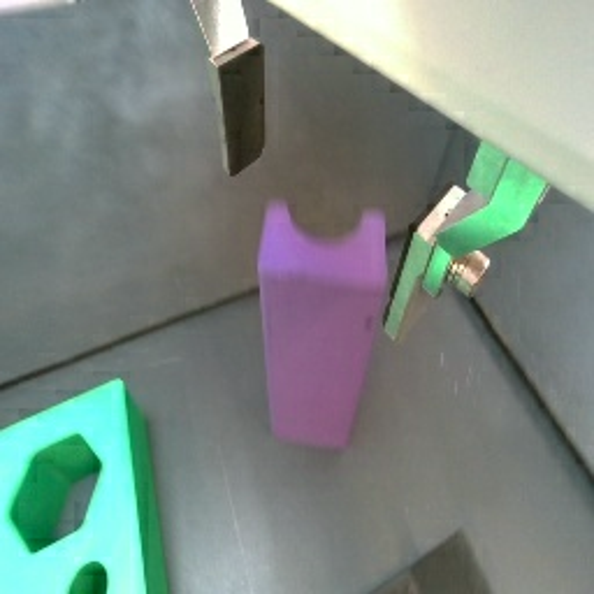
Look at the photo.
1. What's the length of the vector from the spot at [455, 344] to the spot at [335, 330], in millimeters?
188 millimeters.
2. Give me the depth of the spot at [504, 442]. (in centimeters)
28.2 centimeters.
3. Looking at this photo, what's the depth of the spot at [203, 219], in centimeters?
32.5 centimeters.
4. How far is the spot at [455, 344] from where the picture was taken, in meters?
0.323 meters.
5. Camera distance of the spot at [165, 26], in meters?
0.300 meters.
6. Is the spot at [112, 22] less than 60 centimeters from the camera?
Yes.
